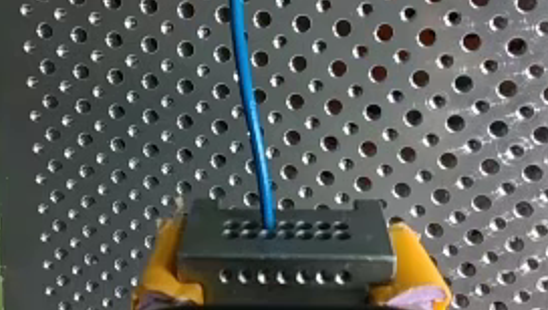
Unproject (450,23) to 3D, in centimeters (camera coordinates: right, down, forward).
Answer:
(8.2, -6.2, 28.3)

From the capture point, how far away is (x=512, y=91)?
0.950 ft

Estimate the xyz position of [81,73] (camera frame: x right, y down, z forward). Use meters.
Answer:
(-0.107, -0.045, 0.338)

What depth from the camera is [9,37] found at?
1.104 ft

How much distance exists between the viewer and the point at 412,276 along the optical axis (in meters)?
0.112

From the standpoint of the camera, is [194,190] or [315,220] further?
[194,190]

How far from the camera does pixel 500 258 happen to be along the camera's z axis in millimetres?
319

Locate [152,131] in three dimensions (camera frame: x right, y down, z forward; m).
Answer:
(-0.068, -0.013, 0.337)

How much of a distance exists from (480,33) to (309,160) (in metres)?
0.107

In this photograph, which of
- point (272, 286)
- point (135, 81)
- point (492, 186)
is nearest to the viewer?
point (272, 286)

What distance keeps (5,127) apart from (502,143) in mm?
277

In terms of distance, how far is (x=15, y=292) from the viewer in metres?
0.406

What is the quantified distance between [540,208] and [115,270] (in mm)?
248

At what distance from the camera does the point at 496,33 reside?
0.279 m

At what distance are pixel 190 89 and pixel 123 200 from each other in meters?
0.082

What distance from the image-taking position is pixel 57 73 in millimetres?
338

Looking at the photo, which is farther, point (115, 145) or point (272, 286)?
point (115, 145)

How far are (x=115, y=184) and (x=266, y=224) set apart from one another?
255 millimetres

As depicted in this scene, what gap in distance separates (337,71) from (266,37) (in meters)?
0.039

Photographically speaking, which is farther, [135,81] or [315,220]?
[135,81]

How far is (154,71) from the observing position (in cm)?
32.4

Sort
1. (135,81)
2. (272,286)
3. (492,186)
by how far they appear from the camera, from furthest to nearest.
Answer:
(135,81)
(492,186)
(272,286)

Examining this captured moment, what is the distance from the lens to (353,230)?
0.116 meters
